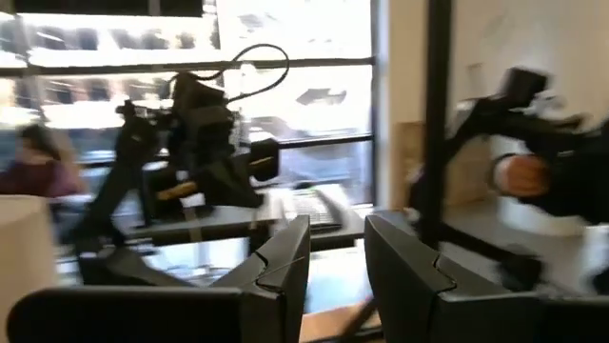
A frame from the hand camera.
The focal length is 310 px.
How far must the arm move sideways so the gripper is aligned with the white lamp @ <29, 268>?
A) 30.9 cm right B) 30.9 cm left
B) 30.9 cm left
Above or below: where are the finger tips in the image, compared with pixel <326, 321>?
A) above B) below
A) above
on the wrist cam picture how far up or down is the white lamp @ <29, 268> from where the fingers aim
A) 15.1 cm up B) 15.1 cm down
B) 15.1 cm down
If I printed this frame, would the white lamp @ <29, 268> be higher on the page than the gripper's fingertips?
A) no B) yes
A) no
